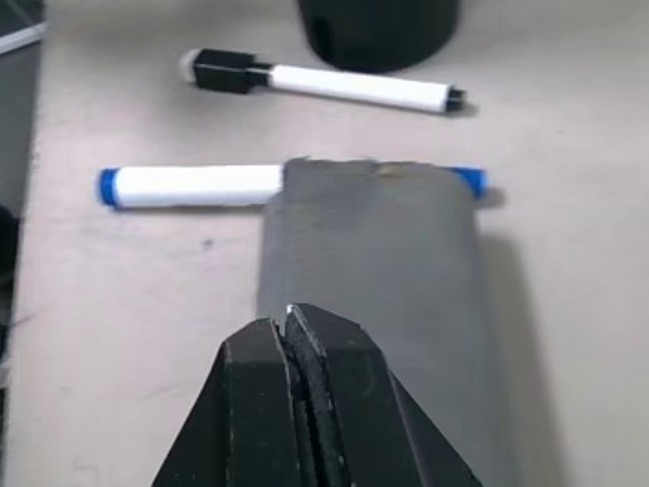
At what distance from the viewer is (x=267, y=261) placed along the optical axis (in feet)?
0.661

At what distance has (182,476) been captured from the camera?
0.212 ft

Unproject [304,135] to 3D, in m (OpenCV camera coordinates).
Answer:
(-0.008, -0.039, 0.269)

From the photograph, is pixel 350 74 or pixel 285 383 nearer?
pixel 285 383

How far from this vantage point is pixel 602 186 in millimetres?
236

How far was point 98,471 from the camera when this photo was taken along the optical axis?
7.57 inches

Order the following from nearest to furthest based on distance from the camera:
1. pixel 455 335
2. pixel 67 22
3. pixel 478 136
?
pixel 455 335, pixel 478 136, pixel 67 22

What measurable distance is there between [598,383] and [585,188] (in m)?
0.068

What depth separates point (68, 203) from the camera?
261 millimetres

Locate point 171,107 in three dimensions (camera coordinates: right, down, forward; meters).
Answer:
(-0.061, -0.055, 0.288)

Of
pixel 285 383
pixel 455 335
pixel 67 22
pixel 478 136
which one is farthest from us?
pixel 67 22

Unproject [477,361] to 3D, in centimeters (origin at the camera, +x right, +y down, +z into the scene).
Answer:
(3.4, 2.7, 16.9)

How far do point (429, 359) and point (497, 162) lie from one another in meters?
0.101

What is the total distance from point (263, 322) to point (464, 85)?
0.678ft

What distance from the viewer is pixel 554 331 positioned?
0.205 metres

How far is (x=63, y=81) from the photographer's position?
0.310 m

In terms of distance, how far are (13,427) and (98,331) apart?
3.9 centimetres

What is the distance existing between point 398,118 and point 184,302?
0.338ft

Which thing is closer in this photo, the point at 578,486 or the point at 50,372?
the point at 578,486

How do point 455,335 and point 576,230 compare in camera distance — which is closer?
point 455,335

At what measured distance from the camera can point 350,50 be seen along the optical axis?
0.279 metres

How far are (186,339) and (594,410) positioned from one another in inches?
4.46

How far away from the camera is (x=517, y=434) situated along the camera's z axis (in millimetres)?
187
